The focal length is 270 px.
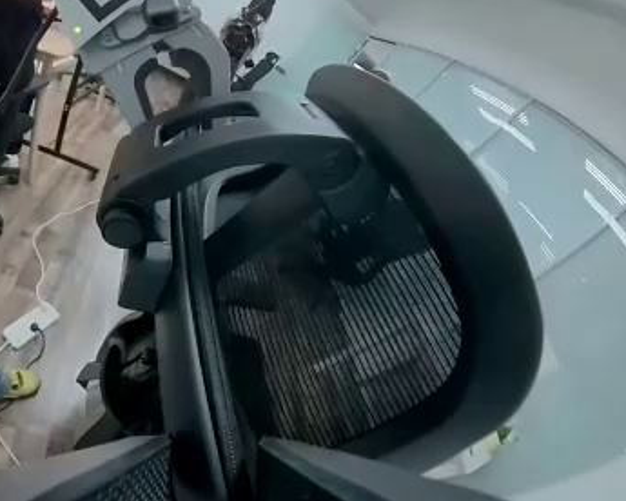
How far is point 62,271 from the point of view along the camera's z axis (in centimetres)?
89.8

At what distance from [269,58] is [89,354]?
458.3 cm

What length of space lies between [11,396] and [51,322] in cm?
37.0

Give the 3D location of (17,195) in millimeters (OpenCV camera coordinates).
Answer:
(-1473, -393, 917)

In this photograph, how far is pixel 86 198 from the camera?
1.26 meters

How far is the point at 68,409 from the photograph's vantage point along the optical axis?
22.17 inches

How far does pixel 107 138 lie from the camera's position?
1.78m

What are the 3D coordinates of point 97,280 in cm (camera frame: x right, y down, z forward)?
(-98.6, 10.4, 101.3)

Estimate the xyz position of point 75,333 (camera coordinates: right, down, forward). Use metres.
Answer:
(-0.929, 0.303, 0.786)

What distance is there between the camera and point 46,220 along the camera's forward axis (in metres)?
0.98

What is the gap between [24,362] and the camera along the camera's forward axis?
1.824 ft

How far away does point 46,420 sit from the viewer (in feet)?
1.57

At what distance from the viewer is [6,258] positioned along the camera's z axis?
71.1 cm

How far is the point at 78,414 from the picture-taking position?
0.58m
